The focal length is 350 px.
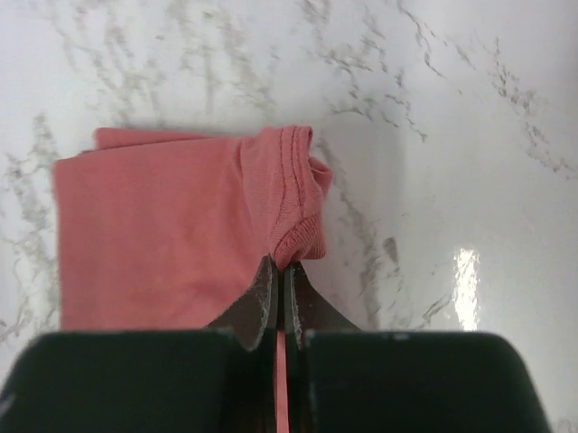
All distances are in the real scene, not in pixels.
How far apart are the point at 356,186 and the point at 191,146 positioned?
0.102 m

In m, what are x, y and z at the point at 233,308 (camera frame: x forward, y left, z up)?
(0.093, 0.014, -0.024)

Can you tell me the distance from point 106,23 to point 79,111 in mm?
65

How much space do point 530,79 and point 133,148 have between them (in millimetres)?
226

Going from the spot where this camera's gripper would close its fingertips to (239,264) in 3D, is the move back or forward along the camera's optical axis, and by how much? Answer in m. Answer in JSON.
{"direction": "forward", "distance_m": 0.064}

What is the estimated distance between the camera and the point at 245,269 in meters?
0.212

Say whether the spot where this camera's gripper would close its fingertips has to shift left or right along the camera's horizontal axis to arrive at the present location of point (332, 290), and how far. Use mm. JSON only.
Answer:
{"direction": "right", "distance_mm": 29}

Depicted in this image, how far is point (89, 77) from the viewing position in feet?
0.838

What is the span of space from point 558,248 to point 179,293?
0.706 feet

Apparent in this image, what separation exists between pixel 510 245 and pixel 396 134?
0.080 metres

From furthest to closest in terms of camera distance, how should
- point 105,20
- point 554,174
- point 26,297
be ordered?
point 26,297 > point 105,20 > point 554,174

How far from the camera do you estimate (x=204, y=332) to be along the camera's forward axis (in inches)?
1.37

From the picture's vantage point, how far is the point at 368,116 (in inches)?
7.61

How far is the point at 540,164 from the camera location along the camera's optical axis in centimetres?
16.8

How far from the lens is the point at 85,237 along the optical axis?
248 mm

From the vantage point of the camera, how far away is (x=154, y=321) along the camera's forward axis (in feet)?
0.789

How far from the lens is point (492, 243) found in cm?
17.8

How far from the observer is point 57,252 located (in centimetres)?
25.7

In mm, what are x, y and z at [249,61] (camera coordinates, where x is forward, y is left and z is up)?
(214, 23, 95)

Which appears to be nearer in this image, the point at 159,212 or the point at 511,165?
the point at 511,165

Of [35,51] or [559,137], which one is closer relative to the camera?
[559,137]

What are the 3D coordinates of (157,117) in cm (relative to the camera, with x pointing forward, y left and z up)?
(23.9, 8.8, 6.8)

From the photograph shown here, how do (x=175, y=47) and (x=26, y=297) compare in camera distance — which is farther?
(x=26, y=297)

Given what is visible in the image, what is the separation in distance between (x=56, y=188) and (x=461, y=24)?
0.902ft

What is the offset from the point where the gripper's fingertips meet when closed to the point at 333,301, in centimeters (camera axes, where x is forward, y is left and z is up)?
(5.9, -2.9, -2.9)

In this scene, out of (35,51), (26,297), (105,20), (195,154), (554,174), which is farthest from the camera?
(26,297)

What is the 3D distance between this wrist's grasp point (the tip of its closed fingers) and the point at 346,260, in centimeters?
6.5
